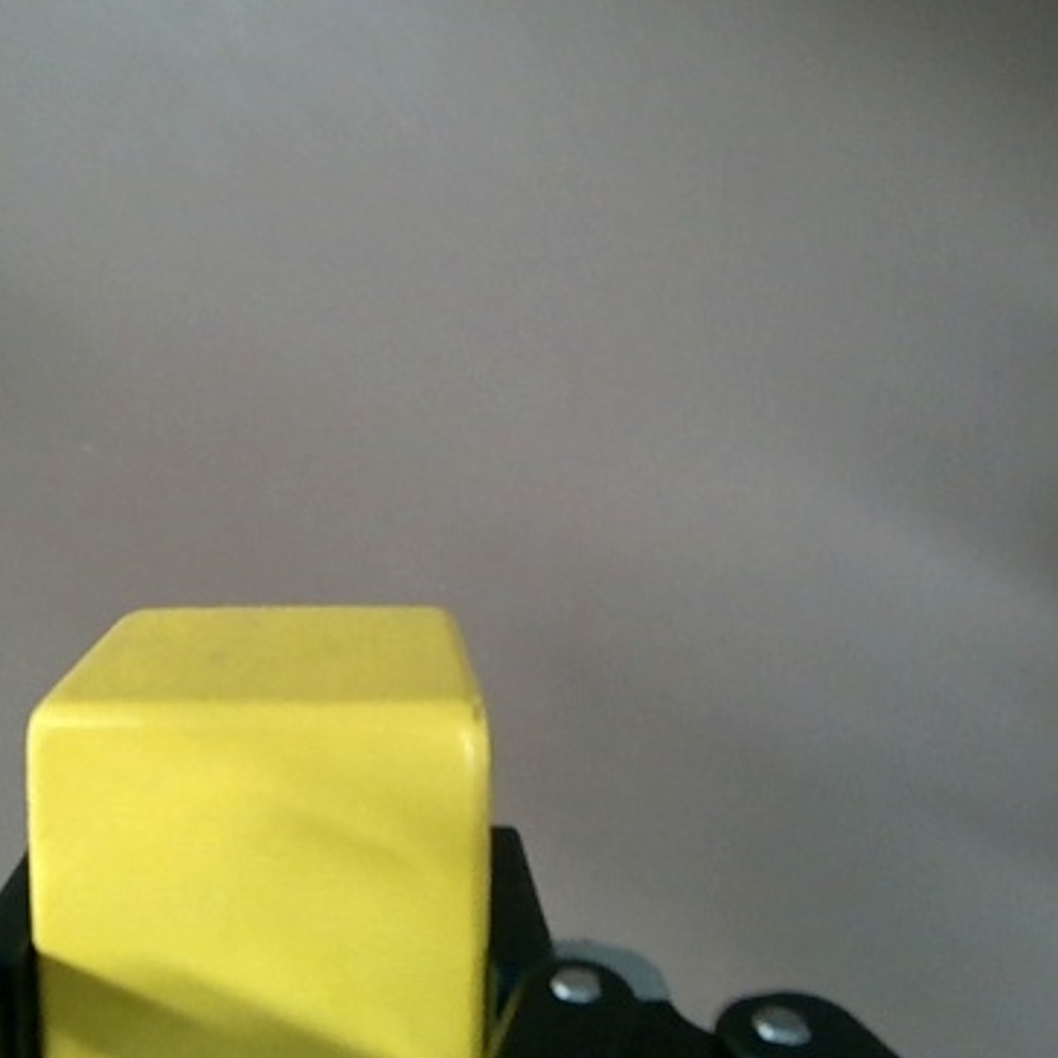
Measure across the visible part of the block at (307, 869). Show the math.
Actual span ~ 5.1 cm
Opposite edges: (33, 869), (486, 869)
Span in the image = 486 - 33 = 453 px
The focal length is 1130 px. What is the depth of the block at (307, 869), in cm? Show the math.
Depth = focal length * actual span / span in the image = 1130 * 5.1 / 453 = 12.7 cm
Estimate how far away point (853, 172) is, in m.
0.42
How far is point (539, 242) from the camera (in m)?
0.44
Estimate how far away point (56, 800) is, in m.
0.12
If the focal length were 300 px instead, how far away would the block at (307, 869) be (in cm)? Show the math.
Depth = focal length * actual span / span in the image = 300 * 5.1 / 453 = 3.4 cm
